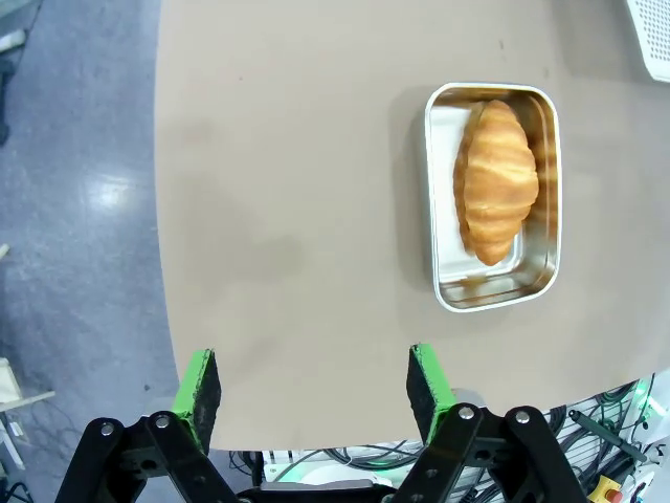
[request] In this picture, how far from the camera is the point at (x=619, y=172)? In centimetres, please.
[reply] 35.2
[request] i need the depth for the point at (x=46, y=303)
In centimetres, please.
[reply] 112.7
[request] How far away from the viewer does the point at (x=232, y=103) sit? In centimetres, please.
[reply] 29.3
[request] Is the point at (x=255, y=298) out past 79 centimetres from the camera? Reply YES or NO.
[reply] NO
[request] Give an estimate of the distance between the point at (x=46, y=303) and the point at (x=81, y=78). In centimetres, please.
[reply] 81.8
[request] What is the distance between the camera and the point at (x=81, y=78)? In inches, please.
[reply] 37.7
